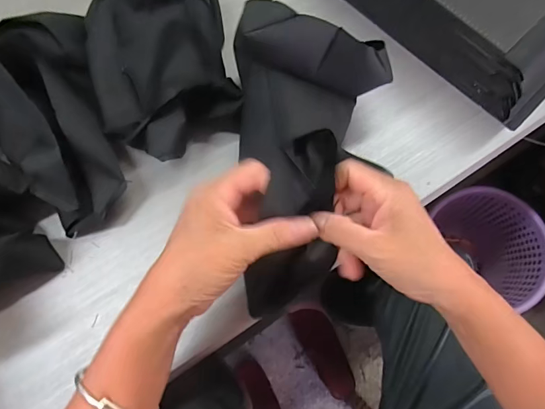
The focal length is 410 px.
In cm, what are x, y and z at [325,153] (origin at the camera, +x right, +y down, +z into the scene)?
(4.2, -3.9, 31.0)

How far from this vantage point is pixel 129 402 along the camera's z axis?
0.906 feet

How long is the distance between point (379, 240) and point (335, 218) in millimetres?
38

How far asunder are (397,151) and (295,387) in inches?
31.54

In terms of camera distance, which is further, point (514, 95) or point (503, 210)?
point (503, 210)

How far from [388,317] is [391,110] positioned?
0.258 meters

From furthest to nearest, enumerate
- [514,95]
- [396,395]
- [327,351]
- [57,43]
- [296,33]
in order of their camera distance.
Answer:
[327,351] → [396,395] → [57,43] → [514,95] → [296,33]

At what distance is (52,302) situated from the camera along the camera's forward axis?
39.7cm

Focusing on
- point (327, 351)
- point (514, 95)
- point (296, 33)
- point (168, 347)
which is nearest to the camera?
point (168, 347)

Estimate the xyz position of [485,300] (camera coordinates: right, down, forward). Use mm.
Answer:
(152, 68, 282)

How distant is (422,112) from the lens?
44.6cm

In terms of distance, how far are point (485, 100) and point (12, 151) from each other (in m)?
0.476

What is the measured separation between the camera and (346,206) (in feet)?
1.079

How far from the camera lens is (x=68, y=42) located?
16.77 inches

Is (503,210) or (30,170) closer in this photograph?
(30,170)

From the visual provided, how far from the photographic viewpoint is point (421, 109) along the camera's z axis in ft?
1.468

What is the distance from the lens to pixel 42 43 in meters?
0.415

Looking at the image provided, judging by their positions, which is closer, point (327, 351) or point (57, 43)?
point (57, 43)

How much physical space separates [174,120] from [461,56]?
300mm

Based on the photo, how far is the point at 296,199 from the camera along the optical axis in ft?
0.989

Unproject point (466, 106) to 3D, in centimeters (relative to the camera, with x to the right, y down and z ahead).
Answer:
(22.0, -11.0, 44.6)

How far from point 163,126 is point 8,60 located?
143 mm

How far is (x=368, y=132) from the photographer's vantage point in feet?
1.439
